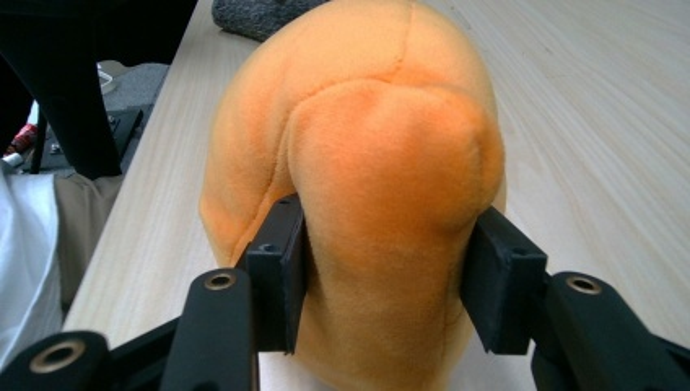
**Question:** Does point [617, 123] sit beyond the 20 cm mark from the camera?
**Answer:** yes

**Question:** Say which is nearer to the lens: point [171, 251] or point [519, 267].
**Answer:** point [519, 267]

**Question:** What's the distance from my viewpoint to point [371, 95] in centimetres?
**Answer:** 7.4

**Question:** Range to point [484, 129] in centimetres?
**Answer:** 7.5

